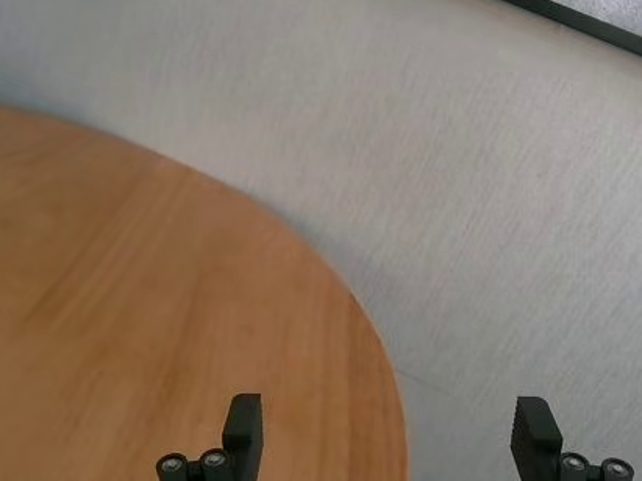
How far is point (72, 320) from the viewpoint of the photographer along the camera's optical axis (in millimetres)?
370

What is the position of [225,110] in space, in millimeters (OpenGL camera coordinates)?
(-87, 119, -570)

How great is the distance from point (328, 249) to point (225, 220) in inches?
4.34

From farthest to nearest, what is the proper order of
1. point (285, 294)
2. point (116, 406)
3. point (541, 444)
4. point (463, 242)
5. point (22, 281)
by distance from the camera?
point (463, 242), point (285, 294), point (22, 281), point (116, 406), point (541, 444)

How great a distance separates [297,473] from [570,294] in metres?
0.329

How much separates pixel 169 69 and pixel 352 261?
0.803 ft

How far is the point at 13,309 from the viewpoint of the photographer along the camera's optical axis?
362 mm

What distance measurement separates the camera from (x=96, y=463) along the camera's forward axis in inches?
11.49

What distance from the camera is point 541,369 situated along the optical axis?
0.575m

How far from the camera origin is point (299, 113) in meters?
0.550

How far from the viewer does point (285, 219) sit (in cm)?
59.4

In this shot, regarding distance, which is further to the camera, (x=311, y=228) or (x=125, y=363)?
(x=311, y=228)

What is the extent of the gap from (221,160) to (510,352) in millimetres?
330

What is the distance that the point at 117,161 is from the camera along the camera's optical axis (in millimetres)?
564

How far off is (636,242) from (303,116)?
1.000 ft

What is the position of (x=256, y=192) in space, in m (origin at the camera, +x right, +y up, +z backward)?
(-0.060, 0.045, -0.593)

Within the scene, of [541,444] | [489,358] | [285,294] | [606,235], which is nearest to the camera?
[541,444]

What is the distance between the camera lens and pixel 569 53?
0.466 m

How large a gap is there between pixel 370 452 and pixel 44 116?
17.76 inches

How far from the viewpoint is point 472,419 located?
2.023ft

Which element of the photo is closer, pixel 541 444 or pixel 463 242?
pixel 541 444

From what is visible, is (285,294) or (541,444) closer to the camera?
(541,444)

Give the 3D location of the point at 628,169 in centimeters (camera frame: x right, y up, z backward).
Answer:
(24.8, 5.7, -48.4)
